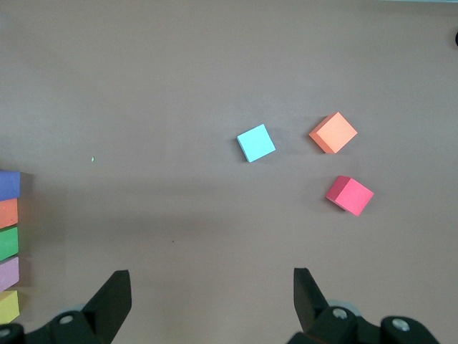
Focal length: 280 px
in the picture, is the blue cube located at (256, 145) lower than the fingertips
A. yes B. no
B

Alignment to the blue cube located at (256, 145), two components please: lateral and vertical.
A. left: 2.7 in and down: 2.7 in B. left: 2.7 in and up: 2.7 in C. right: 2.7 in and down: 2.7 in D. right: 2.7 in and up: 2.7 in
D

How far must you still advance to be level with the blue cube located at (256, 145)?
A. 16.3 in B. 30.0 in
A

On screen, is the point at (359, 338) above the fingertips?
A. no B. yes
A

